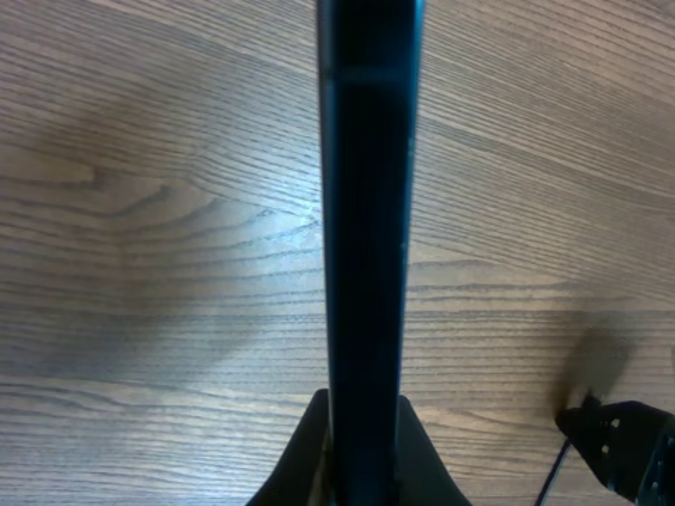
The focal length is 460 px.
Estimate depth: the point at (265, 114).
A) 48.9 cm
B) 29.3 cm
B
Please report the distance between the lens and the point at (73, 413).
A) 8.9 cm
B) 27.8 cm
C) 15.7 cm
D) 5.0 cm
B
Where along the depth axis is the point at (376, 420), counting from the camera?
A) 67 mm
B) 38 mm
A
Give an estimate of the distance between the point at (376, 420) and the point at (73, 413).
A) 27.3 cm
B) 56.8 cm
A
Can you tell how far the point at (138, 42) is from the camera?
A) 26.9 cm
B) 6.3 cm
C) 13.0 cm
A
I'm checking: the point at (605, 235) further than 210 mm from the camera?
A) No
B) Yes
B
